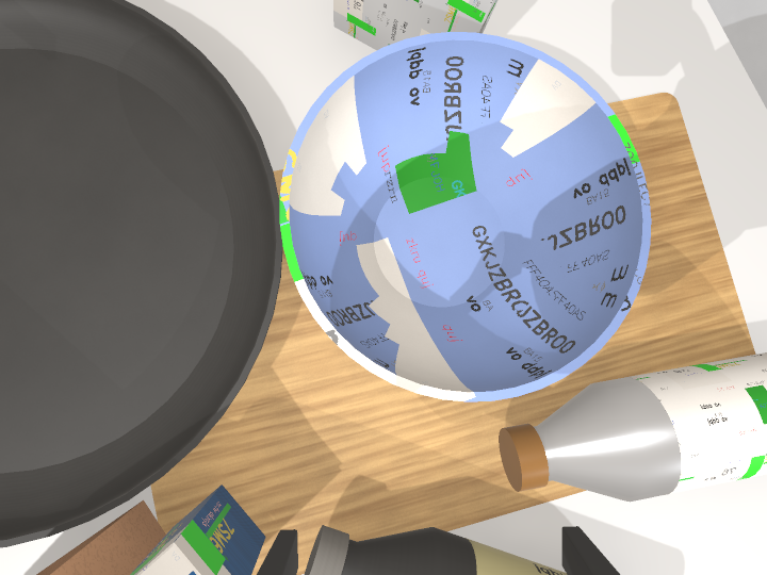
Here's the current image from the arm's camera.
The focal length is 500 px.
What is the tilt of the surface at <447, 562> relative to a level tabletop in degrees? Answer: 53 degrees
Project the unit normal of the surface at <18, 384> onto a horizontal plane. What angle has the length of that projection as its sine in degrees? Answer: 0 degrees
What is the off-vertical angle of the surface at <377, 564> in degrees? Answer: 41 degrees
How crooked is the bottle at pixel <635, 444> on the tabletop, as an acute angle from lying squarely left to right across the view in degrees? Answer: 9 degrees
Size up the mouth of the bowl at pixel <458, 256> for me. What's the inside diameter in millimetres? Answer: 154 millimetres
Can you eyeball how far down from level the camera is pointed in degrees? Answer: 82 degrees
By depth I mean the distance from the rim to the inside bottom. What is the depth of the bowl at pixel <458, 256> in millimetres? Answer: 67 millimetres
